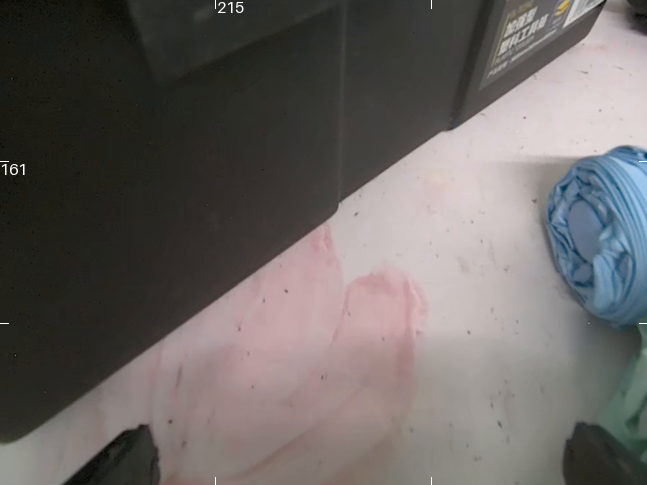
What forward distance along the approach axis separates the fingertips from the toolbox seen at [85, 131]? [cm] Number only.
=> 0.9
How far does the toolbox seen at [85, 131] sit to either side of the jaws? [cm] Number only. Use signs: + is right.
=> -4.6
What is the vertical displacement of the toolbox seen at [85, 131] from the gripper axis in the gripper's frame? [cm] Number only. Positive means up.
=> 6.5
